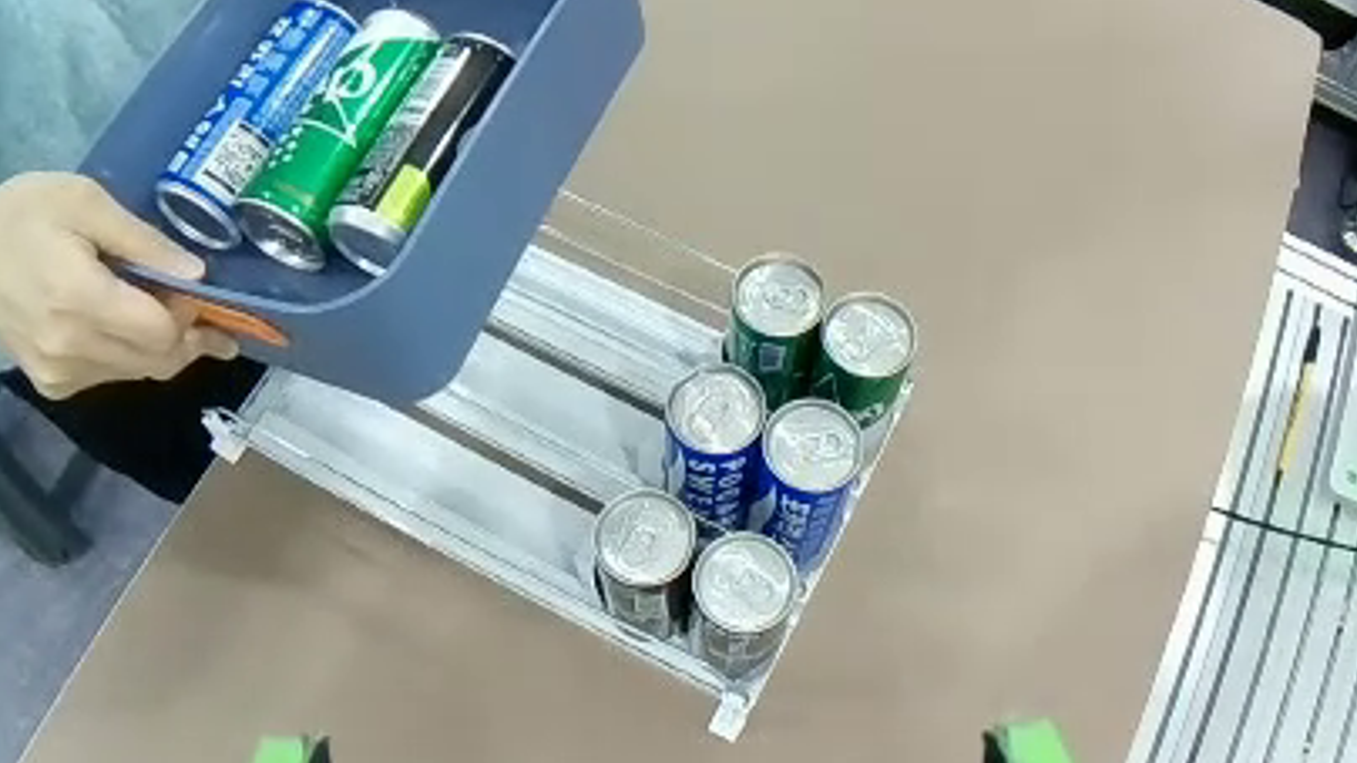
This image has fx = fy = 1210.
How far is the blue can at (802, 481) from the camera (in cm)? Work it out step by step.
Physical size ≈ 4.6 cm
Edges: (763, 469), (849, 497)
Size in pixels = √((849 − 763)² + (497 − 469)²) = 90 px
Distance from the camera = focal length × physical size / size in pixels = 1210 × 4.6 / 90 = 61.8 cm
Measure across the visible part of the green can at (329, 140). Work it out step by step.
Physical size ≈ 13.6 cm
Edges: (269, 256), (397, 12)
Size in pixels = √((397 − 269)² + (256 − 12)²) = 276 px
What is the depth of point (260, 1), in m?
0.614
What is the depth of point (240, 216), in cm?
55.4
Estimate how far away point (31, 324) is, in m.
0.464
